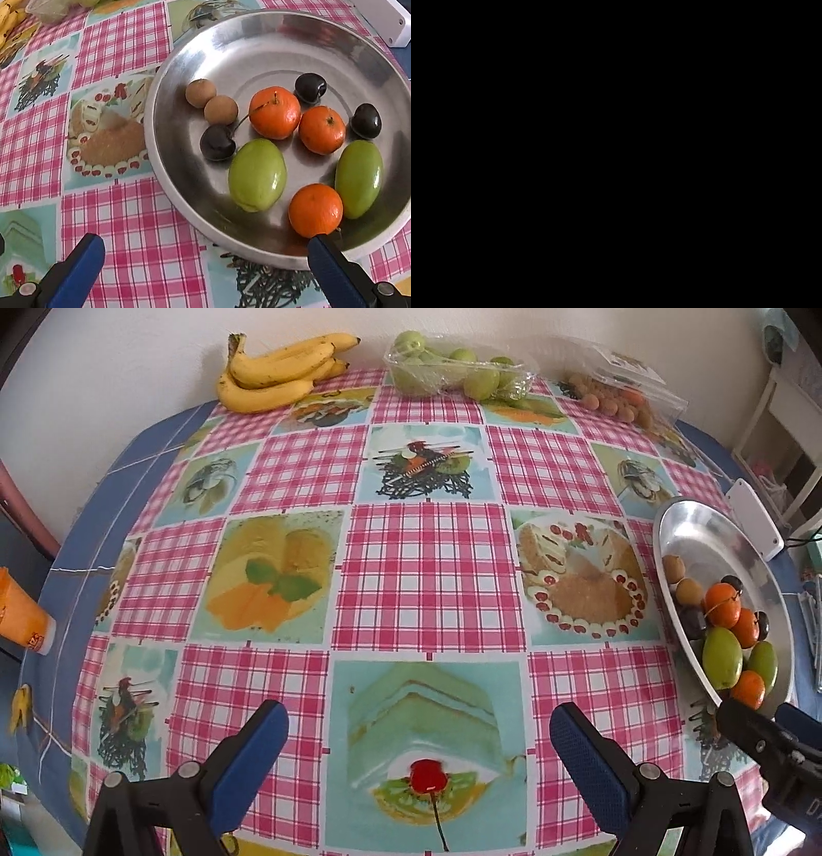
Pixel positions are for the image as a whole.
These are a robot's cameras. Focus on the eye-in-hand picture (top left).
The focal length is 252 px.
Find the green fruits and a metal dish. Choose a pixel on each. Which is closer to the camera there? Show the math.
Green fruits: pixel (257, 175), depth ≈ 15.6 cm
Metal dish: pixel (287, 28), depth ≈ 22.1 cm
Compare the depths: 15.6 < 22.1
Closer to the camera: green fruits
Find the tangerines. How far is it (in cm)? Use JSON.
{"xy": [316, 210], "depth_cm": 14.4}
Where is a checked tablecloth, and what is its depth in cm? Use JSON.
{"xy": [140, 252], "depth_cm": 18.0}
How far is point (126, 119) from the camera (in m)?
0.230
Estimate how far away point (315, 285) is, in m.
0.153
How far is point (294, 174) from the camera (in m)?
0.188
